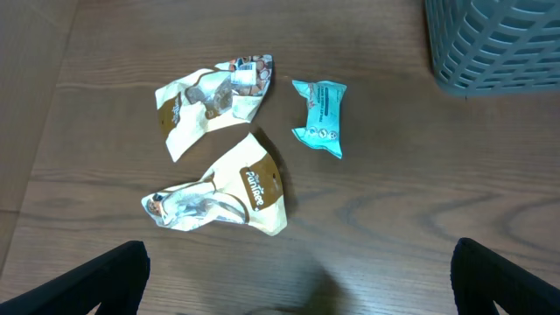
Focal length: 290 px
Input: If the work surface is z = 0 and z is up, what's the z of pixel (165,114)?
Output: around 0.017 meters
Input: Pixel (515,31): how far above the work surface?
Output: around 0.177 meters
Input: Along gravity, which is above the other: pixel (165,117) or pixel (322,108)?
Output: pixel (322,108)
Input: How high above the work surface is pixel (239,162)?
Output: around 0.029 meters
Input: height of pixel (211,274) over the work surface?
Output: around 0.000 meters
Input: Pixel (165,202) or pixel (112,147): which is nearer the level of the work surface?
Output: pixel (112,147)
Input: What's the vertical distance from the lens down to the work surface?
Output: around 0.431 meters
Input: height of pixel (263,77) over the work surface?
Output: around 0.027 meters
